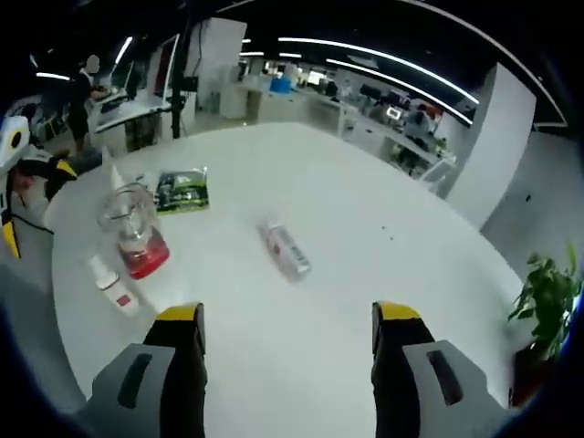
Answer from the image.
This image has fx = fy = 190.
Input: The small tube located at [286, 249] and the spot at [279, 114]: distance (centimetres)? Number only.
Output: 265.1
Input: Is the small tube located at [286, 249] at less than 60 centimetres from the camera? Write 1 for yes and 0 for no.
Output: 1
Input: Please compute the straight-line distance between the spot at [299, 162] and the spot at [221, 117]. (Unit: centimetres) Number only.
Output: 358.6
Input: How long would a straight line from the spot at [243, 149] to the spot at [294, 279] be (centimetres)? Number only.
Output: 45.5
Input: Are the camera and the spot at [294, 279] less than 42 centimetres apart? Write 1 for yes and 0 for no.
Output: 1
Input: Give me the range from the camera to the spot at [243, 149]. (Unit: centimetres) Number only.
Output: 56.6
Input: Is the spot at [282, 200] more distant from the camera than 98 centimetres? Write 1 for yes and 0 for no.
Output: 0
